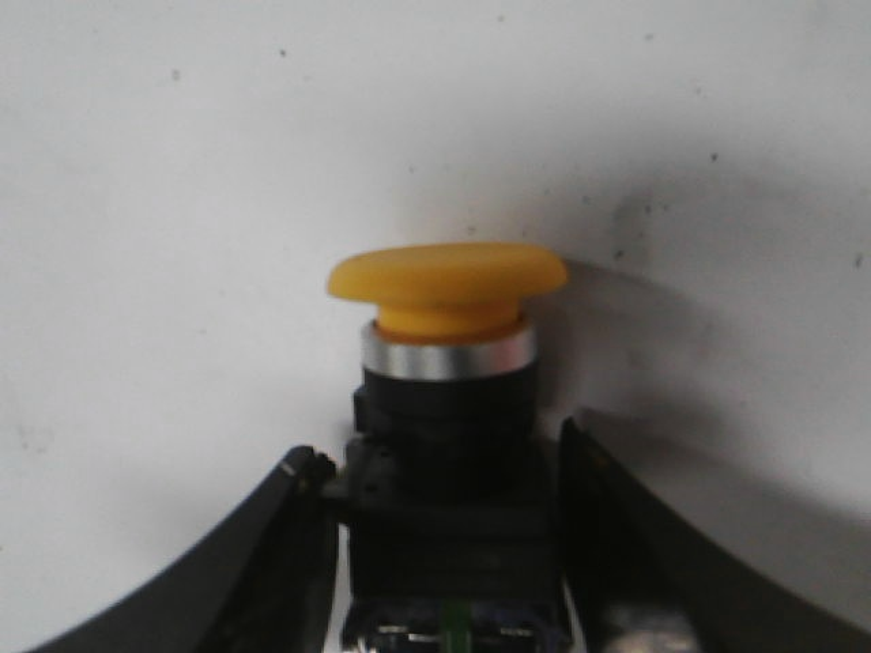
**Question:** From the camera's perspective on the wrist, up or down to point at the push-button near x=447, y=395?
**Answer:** up

